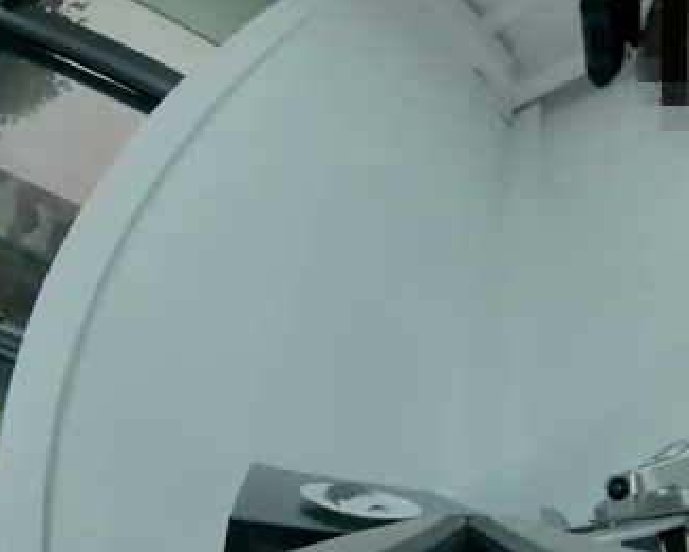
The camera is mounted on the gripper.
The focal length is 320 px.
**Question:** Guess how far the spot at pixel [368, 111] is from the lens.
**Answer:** Looks like 93.3 centimetres.

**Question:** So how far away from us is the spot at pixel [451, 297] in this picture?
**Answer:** Depth: 88.2 centimetres.

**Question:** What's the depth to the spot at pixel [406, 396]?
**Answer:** Its depth is about 72.5 centimetres.

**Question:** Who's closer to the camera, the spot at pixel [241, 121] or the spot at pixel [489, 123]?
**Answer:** The spot at pixel [241, 121] is closer to the camera.

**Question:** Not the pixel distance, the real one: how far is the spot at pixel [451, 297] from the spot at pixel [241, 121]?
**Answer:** 67.9 centimetres

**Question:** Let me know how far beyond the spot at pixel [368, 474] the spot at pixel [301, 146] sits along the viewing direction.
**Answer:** Approximately 17.5 centimetres.

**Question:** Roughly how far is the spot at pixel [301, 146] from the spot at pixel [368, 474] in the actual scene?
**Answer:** Looks like 76.6 centimetres.

